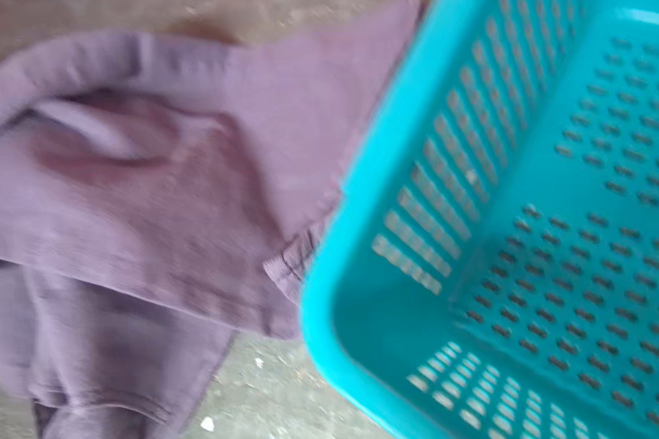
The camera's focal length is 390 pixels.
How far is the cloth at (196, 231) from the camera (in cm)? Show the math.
Physical size: about 25.7 cm
Edges: (28, 49), (294, 337)
Apparent size = sqrt((294 - 28)^2 + (337 - 49)^2) = 392 px
Depth = focal length * physical size / apparent size = 390 * 25.7 / 392 = 25.6 cm
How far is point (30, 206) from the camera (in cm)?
24.1
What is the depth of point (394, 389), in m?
0.14
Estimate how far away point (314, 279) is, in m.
0.16
